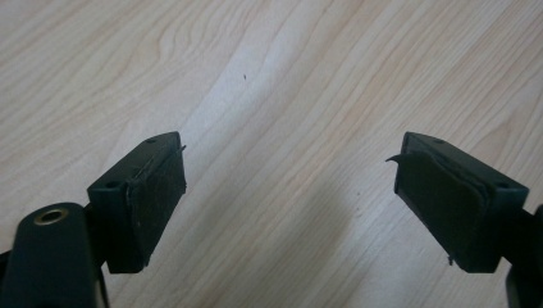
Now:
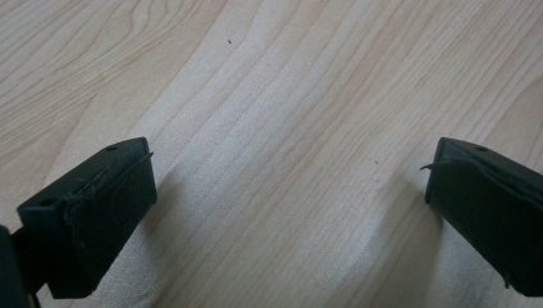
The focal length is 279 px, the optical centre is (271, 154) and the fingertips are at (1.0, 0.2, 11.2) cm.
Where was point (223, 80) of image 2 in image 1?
[238, 114]
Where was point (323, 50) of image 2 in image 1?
[324, 90]
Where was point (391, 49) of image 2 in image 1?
[381, 93]
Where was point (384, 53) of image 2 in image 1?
[375, 96]
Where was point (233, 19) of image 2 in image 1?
[248, 55]
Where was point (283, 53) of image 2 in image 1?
[290, 91]
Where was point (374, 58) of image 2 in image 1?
[366, 101]
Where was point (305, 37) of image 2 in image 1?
[310, 77]
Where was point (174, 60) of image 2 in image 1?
[196, 92]
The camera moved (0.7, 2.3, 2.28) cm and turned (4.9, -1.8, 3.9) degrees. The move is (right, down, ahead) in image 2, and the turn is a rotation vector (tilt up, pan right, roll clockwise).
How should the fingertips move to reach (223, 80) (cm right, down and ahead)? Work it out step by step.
In image 1: (238, 114)
Lens distortion: small
Corrected for the turn = (238, 114) rotated by (-4.9, 1.8, -3.9) degrees = (245, 140)
Disparity in y = 140 - 80 = 60 px
Pixels from centre = 140 - 154 = -14 px
Depth = (focal length * move down - pixels from centre * move ahead) / disparity = (279 * 2.3 - (-14) * 2.28) / 60 = (641.7 - (-31.92)) / 60 = 673.62 / 60 = 11.2 cm
Right of the camera = (x - centre x) * depth / focal length = (223 - 271) * 11.2 / 279 = -1.9 cm
Down from the camera = (y - centre y) * depth / focal length = (80 - 154) * 11.2 / 279 = -3.0 cm
From the fingertips = (right, down, depth) - fingertips = (-1.9, -3.0, 11.2) - (1.0, 0.2, 11.2) = (-2.9, -3.2, 0.0) cm
Is that point where the fingertips would close? no
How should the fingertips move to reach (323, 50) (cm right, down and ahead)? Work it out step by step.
In image 1: (324, 90)
Lens distortion: small
Corrected for the turn = (324, 90) rotated by (-4.9, 1.8, -3.9) degrees = (329, 111)
Disparity in y = 111 - 50 = 61 px
Pixels from centre = 111 - 154 = -43 px
Depth = (focal length * move down - pixels from centre * move ahead) / disparity = (279 * 2.3 - (-43) * 2.28) / 61 = (641.7 - (-98.04)) / 61 = 739.74 / 61 = 12.1 cm
Right of the camera = (x - centre x) * depth / focal length = (323 - 271) * 12.1 / 279 = 2.3 cm
Down from the camera = (y - centre y) * depth / focal length = (50 - 154) * 12.1 / 279 = -4.5 cm
From the fingertips = (right, down, depth) - fingertips = (2.3, -4.5, 12.1) - (1.0, 0.2, 11.2) = (1.3, -4.7, 0.9) cm
Is that point where the fingertips would close? no
